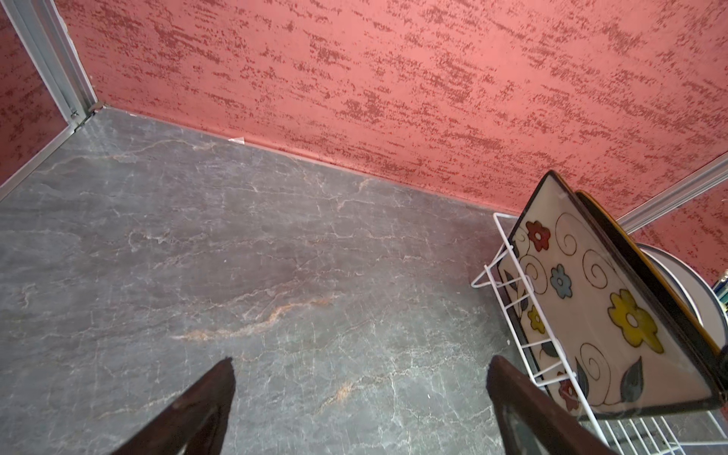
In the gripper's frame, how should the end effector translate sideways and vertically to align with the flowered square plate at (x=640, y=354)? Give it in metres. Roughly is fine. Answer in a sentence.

It's 0.24 m right and 0.10 m down in the gripper's frame.

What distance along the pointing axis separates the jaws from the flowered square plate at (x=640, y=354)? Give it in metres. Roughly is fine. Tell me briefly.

About 0.08 m.

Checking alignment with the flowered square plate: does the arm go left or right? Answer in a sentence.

Pretty sure it's right.

